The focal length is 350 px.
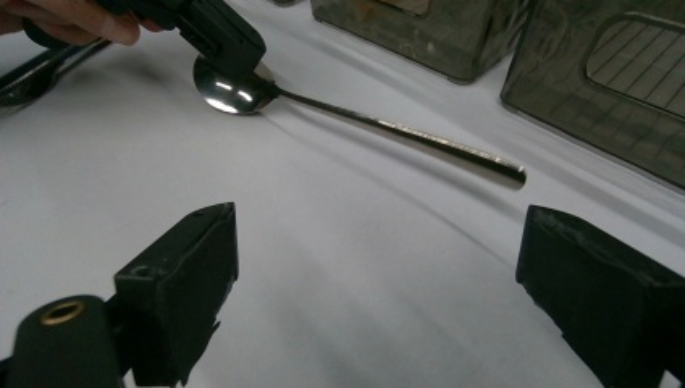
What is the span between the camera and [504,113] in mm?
196

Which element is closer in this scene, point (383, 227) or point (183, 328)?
point (183, 328)

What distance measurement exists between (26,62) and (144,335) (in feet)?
0.96

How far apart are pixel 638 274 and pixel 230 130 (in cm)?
18.7

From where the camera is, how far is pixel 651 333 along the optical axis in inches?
2.42

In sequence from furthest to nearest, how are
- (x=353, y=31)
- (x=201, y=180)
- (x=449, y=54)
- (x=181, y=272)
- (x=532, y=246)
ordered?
(x=353, y=31) > (x=449, y=54) > (x=201, y=180) > (x=532, y=246) > (x=181, y=272)

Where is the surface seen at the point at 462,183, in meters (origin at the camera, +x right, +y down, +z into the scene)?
(0.058, -0.005, 0.166)

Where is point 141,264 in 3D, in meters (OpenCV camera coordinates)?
(-0.036, 0.013, 0.063)

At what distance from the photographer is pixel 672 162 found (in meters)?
0.15

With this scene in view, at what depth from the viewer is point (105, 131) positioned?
8.08 inches

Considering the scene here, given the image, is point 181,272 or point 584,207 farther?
point 584,207

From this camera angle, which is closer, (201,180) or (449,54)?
(201,180)

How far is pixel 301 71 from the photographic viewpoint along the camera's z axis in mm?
234

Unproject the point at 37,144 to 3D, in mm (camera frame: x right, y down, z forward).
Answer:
(-176, -29, 202)

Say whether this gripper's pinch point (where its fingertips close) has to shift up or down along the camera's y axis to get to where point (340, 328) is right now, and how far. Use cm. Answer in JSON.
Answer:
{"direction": "down", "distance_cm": 4.0}

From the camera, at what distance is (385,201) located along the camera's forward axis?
6.37 inches

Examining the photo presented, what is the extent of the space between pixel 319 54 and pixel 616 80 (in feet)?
0.56

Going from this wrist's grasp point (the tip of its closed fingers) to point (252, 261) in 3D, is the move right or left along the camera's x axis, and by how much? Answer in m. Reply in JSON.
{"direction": "left", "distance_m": 0.046}

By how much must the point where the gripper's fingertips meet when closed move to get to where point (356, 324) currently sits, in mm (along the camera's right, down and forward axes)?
(-4, 39, 16)

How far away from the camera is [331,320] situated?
12.9 cm

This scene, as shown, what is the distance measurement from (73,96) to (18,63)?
3.05 inches

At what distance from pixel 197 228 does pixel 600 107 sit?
0.18 metres

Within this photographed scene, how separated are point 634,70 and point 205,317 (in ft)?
0.61

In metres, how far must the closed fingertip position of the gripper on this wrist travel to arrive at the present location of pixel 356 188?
0.06

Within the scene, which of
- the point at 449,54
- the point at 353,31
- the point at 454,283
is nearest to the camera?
the point at 454,283

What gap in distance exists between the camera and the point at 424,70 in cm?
22.6

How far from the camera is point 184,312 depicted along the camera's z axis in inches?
2.58
